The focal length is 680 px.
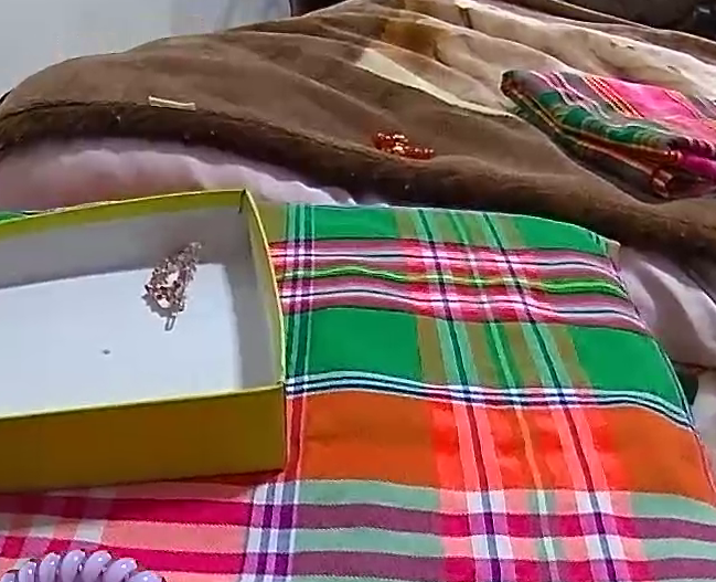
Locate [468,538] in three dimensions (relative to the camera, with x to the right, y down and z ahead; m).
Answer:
(0.034, 0.067, 0.183)

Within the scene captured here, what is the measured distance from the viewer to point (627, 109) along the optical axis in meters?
0.711

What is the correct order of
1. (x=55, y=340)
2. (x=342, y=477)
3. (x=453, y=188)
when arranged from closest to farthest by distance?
(x=342, y=477), (x=55, y=340), (x=453, y=188)

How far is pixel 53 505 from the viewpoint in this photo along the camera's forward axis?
0.186 m

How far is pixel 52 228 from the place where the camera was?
11.79 inches

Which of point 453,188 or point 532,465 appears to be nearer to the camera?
point 532,465

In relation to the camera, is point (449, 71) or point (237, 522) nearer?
point (237, 522)

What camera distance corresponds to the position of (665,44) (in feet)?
4.742

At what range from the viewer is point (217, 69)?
0.592m

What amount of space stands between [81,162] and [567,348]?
1.323ft

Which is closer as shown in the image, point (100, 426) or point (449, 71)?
point (100, 426)

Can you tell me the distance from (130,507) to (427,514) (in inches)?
3.52

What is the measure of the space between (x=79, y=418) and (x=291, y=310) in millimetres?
120

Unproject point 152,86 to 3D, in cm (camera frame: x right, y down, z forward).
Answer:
(-16.1, -17.9, 54.5)

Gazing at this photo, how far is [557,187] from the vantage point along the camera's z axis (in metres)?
0.488

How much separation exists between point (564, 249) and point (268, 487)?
0.703 feet

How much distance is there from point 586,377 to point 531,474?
6.1 cm

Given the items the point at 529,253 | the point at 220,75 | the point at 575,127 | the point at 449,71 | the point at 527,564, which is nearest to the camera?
the point at 527,564

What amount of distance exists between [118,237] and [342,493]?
178 mm

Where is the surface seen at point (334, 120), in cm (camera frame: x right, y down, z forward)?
(-1.4, -14.7, 57.7)

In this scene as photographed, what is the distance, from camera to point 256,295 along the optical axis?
28.2cm

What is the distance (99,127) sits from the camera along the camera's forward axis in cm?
50.9

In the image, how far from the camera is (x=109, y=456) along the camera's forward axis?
0.186 metres
